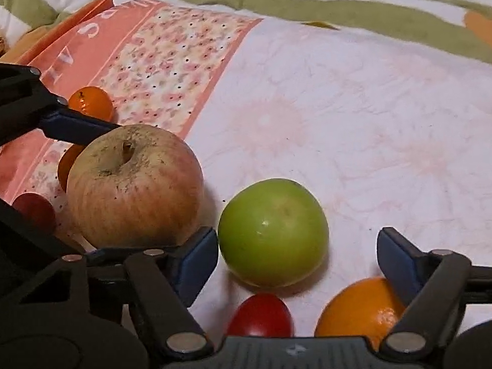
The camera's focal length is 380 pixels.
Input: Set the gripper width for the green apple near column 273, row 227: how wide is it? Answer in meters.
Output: approximately 0.051 metres
